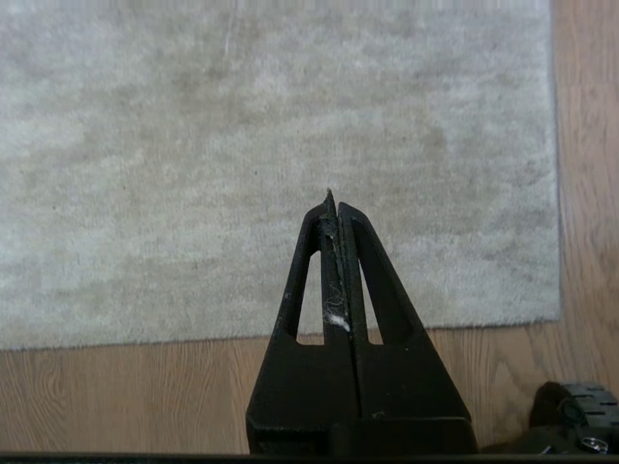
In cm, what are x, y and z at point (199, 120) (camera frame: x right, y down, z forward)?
(-16.5, -16.6, 62.2)

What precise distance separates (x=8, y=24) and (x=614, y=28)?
0.905 meters

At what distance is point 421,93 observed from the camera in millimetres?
618

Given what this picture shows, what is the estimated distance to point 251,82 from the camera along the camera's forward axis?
2.041ft

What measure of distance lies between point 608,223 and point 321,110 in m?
0.450

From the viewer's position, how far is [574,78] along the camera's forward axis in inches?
24.48

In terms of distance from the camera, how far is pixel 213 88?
623mm

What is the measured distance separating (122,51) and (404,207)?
483mm

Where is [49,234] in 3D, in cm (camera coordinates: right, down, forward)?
(-39.9, 0.5, 62.7)

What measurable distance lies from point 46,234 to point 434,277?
0.587m

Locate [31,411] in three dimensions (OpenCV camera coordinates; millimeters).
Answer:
(-438, 283, 636)

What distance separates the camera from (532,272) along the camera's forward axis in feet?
1.970

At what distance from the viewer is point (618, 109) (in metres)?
0.620

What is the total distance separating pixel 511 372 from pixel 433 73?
453 mm

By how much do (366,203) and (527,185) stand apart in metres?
0.231

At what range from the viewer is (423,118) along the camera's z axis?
2.023ft

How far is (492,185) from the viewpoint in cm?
61.0

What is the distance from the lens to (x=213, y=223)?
0.620 meters
